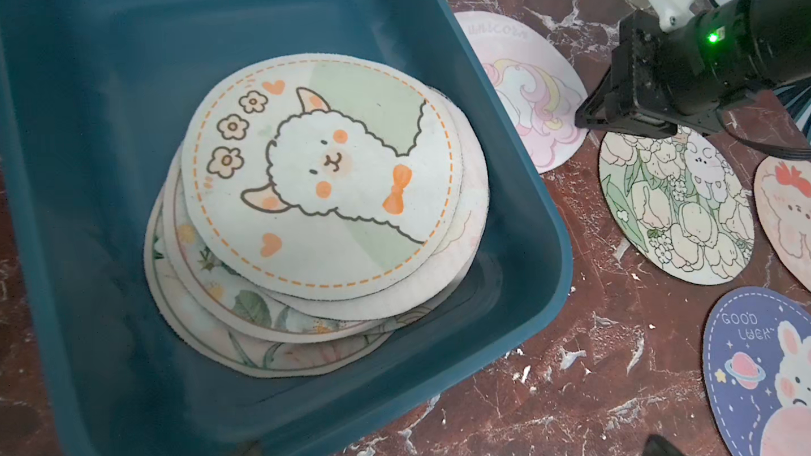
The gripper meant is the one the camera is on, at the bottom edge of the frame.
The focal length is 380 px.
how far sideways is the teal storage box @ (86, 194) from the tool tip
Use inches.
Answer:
7.7 left
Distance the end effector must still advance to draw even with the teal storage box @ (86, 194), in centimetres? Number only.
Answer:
12.9
